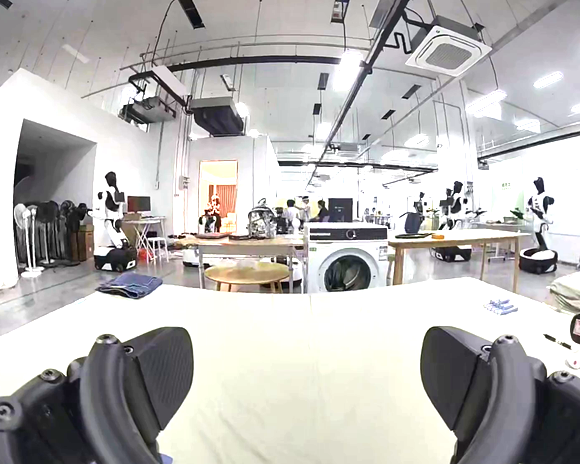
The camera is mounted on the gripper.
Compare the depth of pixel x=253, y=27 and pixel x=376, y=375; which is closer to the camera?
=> pixel x=376, y=375
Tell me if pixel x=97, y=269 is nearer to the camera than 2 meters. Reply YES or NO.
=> NO
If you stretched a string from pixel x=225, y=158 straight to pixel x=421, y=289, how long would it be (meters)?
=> about 6.41 meters
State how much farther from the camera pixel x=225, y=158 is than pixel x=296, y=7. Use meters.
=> about 2.93 meters
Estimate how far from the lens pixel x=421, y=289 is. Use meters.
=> about 1.06 meters
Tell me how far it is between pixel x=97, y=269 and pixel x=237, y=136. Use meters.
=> about 5.04 meters
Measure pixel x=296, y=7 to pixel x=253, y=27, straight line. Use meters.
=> about 1.18 meters
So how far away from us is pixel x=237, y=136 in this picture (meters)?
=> about 6.40 meters
